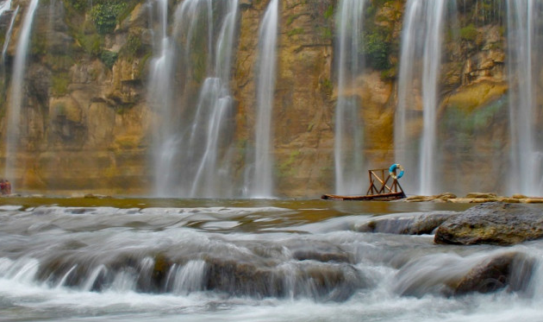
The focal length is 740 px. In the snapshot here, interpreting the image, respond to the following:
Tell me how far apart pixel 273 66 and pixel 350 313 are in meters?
20.7

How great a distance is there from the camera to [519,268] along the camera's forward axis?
720 cm

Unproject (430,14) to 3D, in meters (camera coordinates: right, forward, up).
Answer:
(5.44, 25.13, 5.02)

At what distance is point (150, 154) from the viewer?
27421 millimetres

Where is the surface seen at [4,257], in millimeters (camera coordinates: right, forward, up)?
(-3455, 9504, -1247)

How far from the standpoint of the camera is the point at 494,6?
2459cm

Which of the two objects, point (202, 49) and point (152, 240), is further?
point (202, 49)

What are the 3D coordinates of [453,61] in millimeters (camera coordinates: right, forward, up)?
(6169, 24951, 3366)

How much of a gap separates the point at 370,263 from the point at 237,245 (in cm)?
162

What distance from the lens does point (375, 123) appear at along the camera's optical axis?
2553cm

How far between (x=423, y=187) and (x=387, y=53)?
489cm

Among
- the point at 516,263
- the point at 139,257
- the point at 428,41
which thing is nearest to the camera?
the point at 516,263

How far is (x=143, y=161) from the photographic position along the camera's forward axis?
2730 cm

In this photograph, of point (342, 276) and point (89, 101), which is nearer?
point (342, 276)

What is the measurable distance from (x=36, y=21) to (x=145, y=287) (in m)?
23.2

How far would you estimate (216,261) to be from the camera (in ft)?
26.4

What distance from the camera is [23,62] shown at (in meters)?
28.6

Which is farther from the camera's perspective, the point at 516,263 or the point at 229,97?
the point at 229,97

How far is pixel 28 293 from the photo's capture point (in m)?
8.16

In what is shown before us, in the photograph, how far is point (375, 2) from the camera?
84.7 ft

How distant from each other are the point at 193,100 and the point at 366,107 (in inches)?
259

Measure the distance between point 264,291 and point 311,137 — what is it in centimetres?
1877

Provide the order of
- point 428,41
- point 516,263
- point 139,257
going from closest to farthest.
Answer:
point 516,263 → point 139,257 → point 428,41
